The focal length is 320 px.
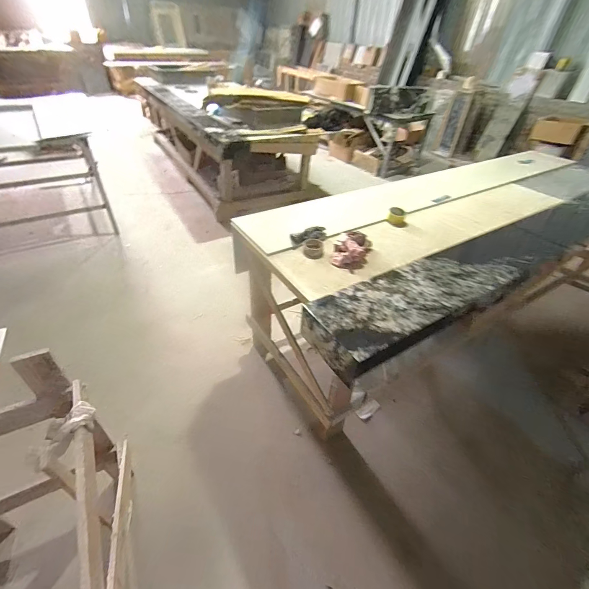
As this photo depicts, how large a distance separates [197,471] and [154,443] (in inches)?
10.30

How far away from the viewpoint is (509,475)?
1.563 meters

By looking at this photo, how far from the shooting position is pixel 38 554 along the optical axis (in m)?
1.110

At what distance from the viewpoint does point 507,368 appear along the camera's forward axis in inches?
65.87

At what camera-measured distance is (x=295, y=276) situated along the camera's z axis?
44.41 inches

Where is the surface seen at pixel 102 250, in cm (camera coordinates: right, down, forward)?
(-150.3, -34.3, 251.1)

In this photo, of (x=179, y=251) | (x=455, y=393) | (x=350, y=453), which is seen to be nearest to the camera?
(x=350, y=453)

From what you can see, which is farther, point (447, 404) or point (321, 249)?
point (447, 404)

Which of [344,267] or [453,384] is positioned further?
[453,384]

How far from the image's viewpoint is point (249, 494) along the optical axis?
1291mm

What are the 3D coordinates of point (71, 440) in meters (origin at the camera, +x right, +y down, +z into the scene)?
(-0.578, 0.379, 0.830)

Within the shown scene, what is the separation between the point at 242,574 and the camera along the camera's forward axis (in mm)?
1106

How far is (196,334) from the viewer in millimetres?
1990

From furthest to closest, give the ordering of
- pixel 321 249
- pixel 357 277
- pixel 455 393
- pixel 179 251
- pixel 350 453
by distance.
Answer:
1. pixel 179 251
2. pixel 455 393
3. pixel 350 453
4. pixel 321 249
5. pixel 357 277

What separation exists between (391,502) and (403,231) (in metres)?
1.199

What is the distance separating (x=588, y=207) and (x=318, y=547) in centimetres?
191.2

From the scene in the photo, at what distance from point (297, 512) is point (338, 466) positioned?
1.042 ft

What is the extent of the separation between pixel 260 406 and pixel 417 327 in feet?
3.133

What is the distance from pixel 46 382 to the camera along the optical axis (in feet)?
2.967

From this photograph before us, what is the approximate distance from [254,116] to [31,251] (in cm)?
191.8

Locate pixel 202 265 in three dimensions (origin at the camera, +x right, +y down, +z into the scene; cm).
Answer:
(-70.6, -22.4, 246.8)

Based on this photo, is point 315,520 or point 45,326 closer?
point 315,520

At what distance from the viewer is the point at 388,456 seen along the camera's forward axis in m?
1.480
